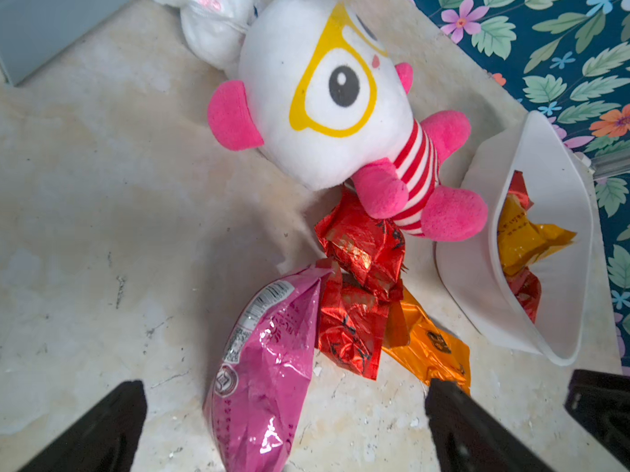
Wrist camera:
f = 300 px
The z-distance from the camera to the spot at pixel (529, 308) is 30.7 centimeters.
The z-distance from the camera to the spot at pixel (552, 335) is 32.8 centimeters.
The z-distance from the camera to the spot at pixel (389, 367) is 26.3 centimeters.
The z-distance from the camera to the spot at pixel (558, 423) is 40.7 centimeters.
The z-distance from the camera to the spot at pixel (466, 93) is 41.9 centimeters.
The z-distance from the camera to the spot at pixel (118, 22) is 18.0 centimeters.
